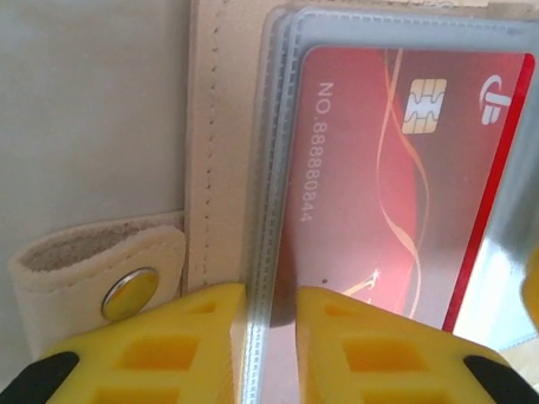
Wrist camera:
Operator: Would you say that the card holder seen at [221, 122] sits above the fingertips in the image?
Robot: yes
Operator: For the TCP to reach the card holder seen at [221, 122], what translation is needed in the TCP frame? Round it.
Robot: left 1 cm, up 4 cm, forward 1 cm
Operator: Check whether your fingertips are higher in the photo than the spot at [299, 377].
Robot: yes
